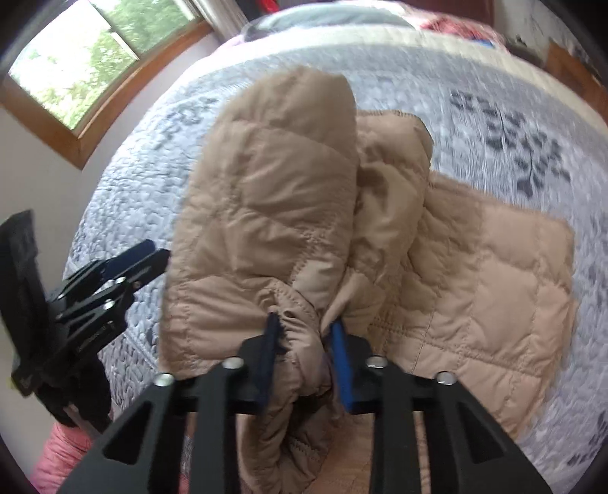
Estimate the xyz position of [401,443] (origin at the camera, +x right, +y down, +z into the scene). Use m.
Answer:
(0.023, 0.044, 0.040)

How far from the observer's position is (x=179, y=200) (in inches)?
11.28

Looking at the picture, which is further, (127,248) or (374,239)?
(127,248)

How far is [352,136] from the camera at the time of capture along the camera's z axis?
0.122 m

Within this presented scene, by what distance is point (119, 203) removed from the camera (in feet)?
1.195

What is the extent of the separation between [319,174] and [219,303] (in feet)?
0.285

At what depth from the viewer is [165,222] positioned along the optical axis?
0.927 ft

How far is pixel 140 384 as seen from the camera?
22.4 centimetres

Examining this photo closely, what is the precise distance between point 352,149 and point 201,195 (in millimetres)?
99

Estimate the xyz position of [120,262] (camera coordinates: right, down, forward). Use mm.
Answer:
(-159, 2, 159)

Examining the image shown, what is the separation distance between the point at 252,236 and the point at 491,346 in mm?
183

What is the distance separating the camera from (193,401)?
0.201ft

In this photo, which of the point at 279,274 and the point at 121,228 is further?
the point at 121,228

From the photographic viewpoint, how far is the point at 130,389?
22.7cm

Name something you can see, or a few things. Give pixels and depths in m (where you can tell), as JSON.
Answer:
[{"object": "puffy sleeve", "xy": [265, 190], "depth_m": 0.117}, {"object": "window", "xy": [75, 68]}]

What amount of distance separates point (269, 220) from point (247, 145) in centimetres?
4.7

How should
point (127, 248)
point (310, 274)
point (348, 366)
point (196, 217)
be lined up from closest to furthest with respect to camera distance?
point (348, 366) < point (310, 274) < point (196, 217) < point (127, 248)

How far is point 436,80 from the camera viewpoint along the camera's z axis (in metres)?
0.230
